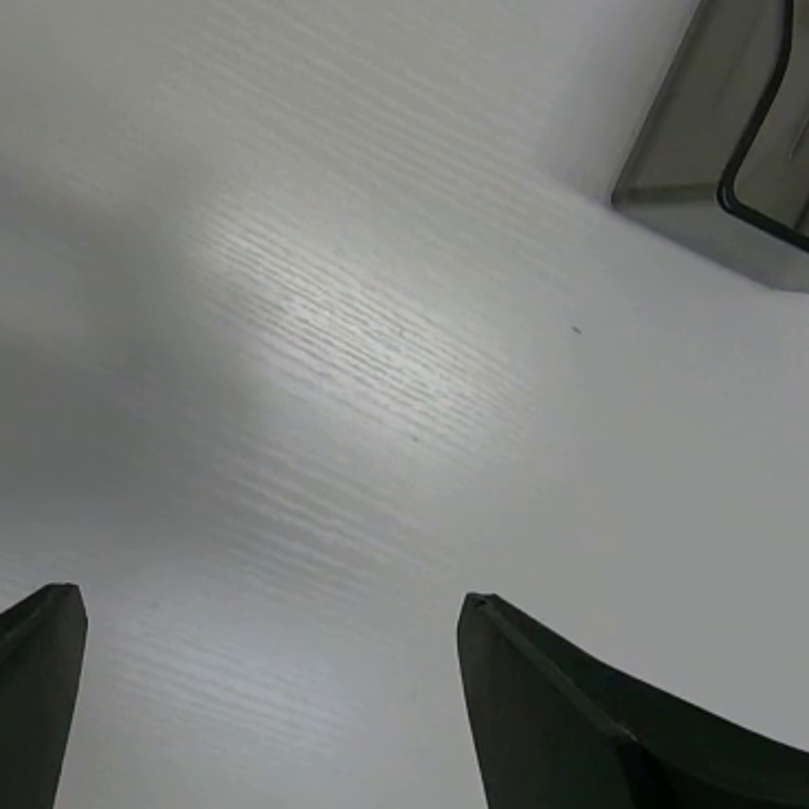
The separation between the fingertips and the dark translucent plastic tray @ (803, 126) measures 254 mm.
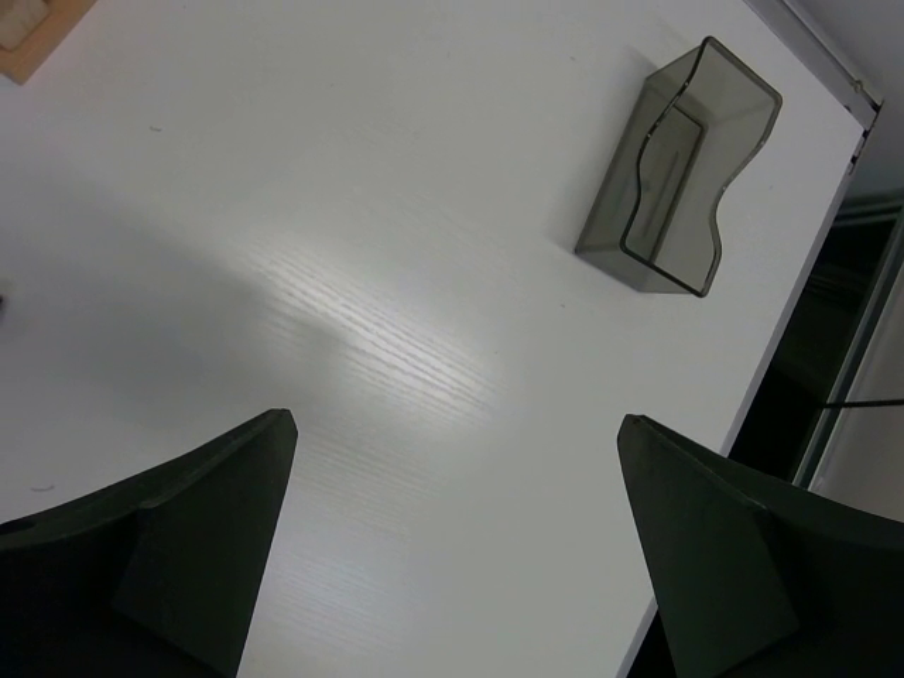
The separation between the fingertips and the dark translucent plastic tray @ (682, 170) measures 387 mm.
